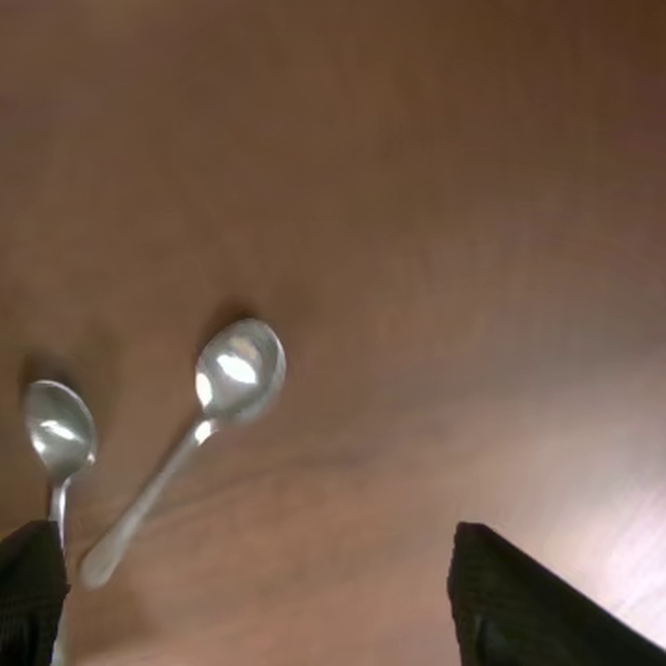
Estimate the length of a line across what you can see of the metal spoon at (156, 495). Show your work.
Physical span ≈ 18.7 cm
Edge pixels: (96, 587), (269, 328)
Span in pixels = √((269 - 96)² + (587 - 328)²) = 311 px
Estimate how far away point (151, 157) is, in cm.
33.1
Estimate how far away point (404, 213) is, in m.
0.314
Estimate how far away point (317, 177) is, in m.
0.319
